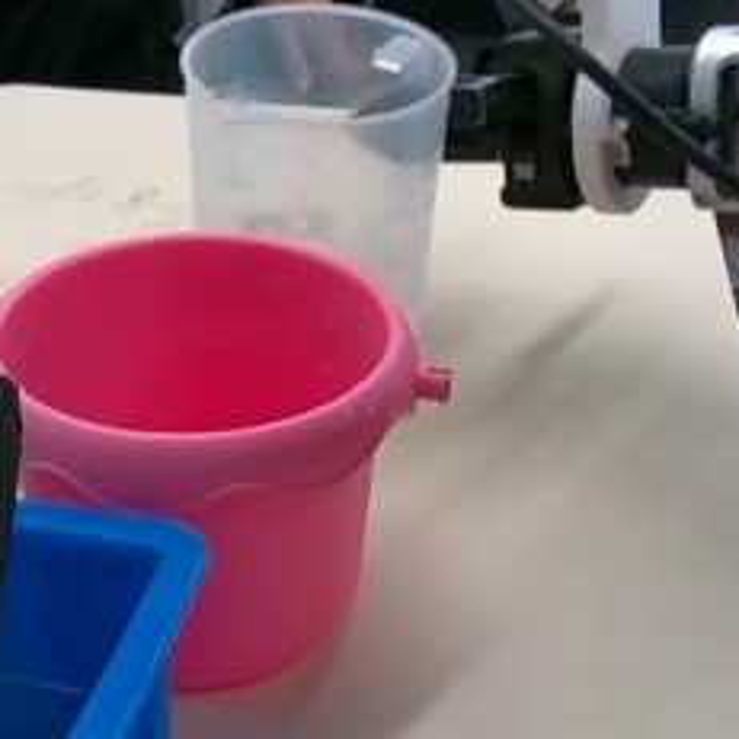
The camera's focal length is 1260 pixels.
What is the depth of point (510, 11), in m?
0.444
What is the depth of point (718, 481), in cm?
41.9
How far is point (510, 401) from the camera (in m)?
0.456
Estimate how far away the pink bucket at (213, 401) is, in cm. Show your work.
Real size ~ 12.0 cm
Opposite edges: (101, 247), (353, 593)
Apparent size = sqrt((353 - 101)**2 + (593 - 247)**2) = 428 px
Distance from the camera = focal length * real size / apparent size = 1260 * 12.0 / 428 = 35.3 cm
